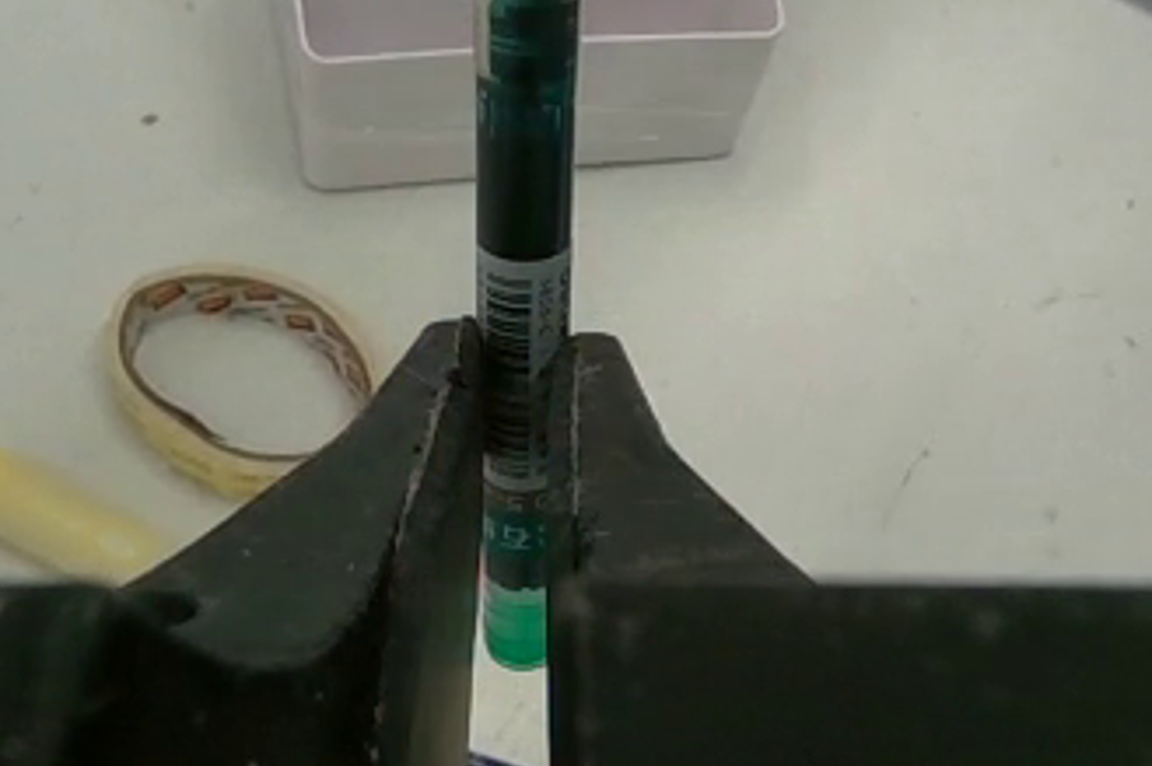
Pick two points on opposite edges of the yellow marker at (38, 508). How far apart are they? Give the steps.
True span ≈ 2.5 cm
Edge pixels: (14, 550), (59, 475)
Span in pixels = √((59 - 14)² + (550 - 475)²) = 87 px
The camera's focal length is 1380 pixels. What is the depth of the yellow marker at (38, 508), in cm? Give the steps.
Distance = focal length × true span / span in pixels = 1380 × 2.5 / 87 = 39.7 cm
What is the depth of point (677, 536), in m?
0.09
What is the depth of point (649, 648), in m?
0.03
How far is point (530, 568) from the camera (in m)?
0.14
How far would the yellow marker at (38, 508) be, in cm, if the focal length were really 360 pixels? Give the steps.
Distance = focal length × true span / span in pixels = 360 × 2.5 / 87 = 10.3 cm
